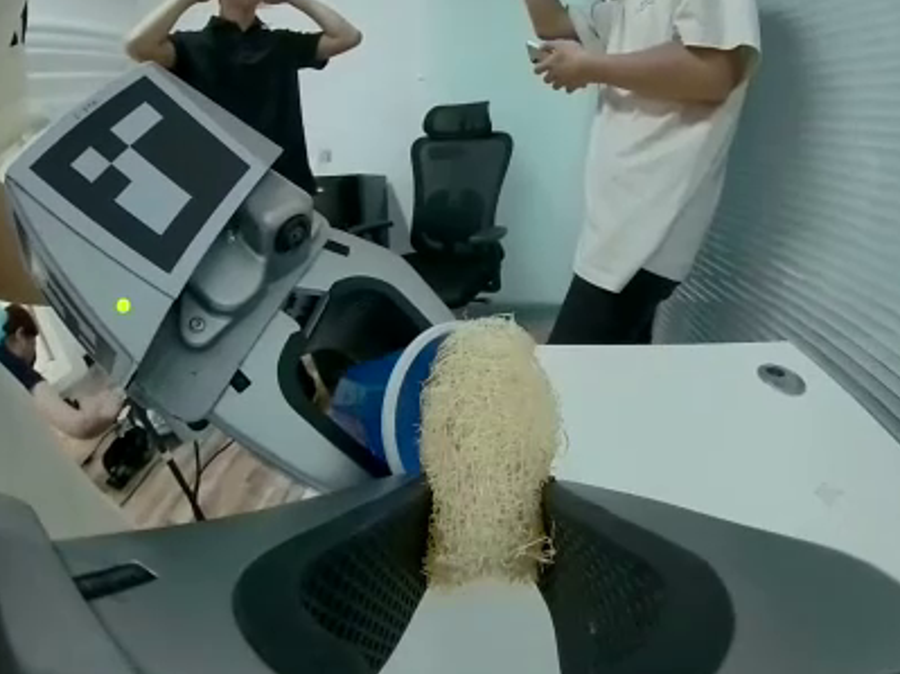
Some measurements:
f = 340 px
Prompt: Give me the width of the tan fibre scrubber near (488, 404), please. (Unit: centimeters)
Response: ~4.2 cm

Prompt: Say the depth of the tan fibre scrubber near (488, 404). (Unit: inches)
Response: ~4.0 in

